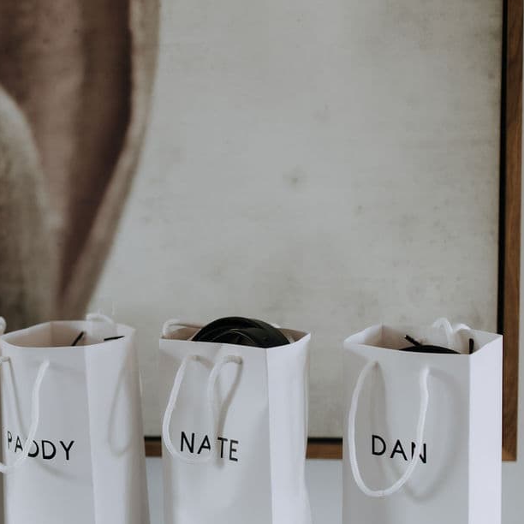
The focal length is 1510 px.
The black object inside bag near (241, 332) — depth?
A. 133 centimeters
B. 194 centimeters
A.
